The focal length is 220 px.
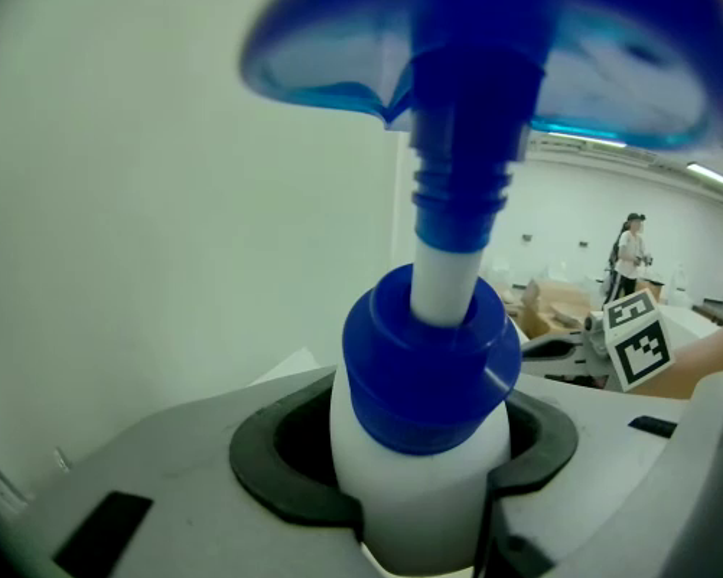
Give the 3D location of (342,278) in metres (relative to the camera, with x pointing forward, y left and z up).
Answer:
(0.828, 0.071, 0.037)

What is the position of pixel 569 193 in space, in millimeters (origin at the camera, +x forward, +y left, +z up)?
(2601, -3695, 1630)

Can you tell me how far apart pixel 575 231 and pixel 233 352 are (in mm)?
4857

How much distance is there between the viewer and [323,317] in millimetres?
770

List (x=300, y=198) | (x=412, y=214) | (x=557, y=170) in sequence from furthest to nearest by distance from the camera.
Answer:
1. (x=557, y=170)
2. (x=412, y=214)
3. (x=300, y=198)

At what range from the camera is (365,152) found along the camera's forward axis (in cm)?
75.3

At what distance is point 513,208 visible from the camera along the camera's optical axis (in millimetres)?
3201

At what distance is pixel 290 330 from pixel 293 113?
0.59 m

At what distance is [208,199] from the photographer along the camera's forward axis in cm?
36.0

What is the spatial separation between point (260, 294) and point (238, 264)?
0.318 ft

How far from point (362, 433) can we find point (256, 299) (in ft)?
1.66

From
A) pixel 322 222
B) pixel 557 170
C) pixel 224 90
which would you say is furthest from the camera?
pixel 557 170

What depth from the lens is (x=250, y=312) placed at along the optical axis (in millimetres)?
504

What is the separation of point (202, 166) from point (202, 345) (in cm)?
34.7

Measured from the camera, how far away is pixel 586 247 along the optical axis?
2.69 metres

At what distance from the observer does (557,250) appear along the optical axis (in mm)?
2998

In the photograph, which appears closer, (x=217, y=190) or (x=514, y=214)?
(x=217, y=190)

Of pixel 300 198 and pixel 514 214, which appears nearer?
pixel 300 198

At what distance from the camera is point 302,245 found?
60.7 centimetres

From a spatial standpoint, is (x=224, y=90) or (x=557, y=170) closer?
(x=224, y=90)

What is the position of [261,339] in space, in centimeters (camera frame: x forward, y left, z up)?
(54.7, 25.4, -13.1)

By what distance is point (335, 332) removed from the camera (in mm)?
856

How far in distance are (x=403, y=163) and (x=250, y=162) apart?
865 millimetres
